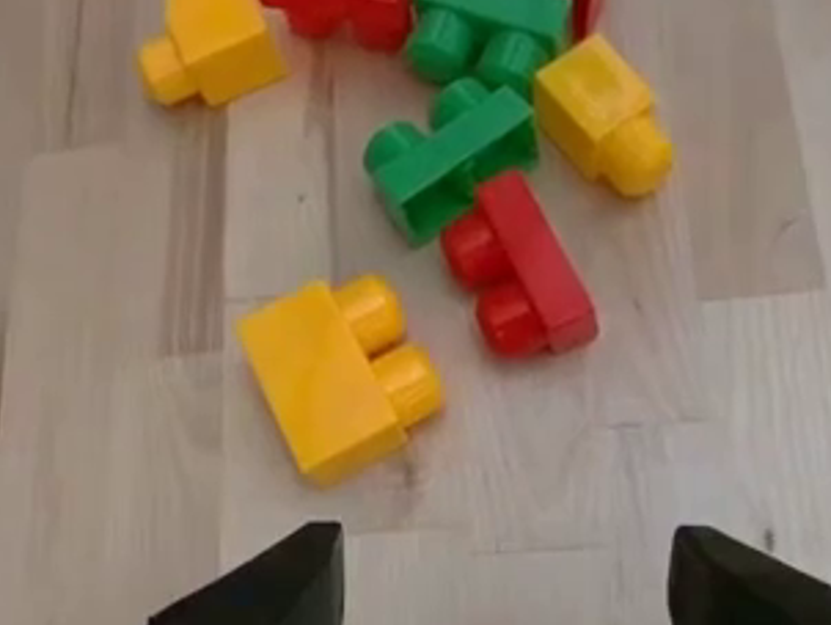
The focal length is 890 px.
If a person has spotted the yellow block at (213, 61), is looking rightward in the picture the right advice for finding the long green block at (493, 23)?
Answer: yes
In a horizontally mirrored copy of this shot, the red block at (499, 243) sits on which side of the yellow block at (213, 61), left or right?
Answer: left
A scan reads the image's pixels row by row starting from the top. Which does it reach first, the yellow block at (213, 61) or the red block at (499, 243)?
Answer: the yellow block
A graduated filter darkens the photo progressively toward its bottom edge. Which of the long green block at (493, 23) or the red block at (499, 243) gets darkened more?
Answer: the red block
